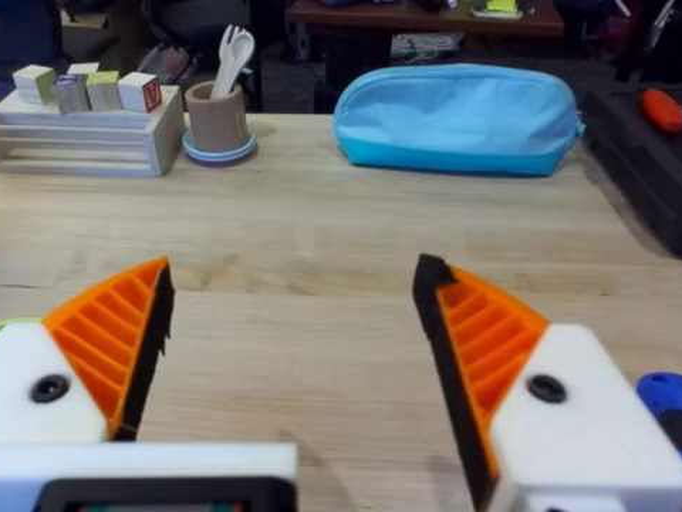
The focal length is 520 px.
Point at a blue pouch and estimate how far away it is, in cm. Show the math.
Pixel: (465, 118)
Opposite edges: (336, 112), (581, 123)
Span in pixels = √((581 − 336)² + (123 − 112)²) = 245 px
Real span ≈ 24.1 cm
Depth = focal length × real span / span in pixels = 520 × 24.1 / 245 = 51.2 cm
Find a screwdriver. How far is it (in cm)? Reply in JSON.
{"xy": [664, 108], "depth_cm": 47.3}
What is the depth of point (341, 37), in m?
1.424
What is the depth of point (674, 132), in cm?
45.9
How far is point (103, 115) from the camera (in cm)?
52.7
